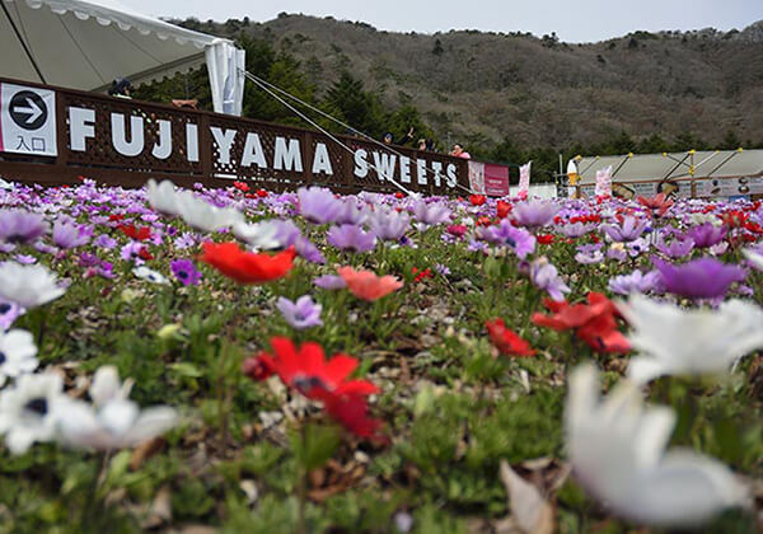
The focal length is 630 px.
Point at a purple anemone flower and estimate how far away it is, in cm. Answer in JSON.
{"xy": [698, 277], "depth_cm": 48.6}
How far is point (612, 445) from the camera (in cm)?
38.5
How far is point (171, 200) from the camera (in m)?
0.571
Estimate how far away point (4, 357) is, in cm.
51.2
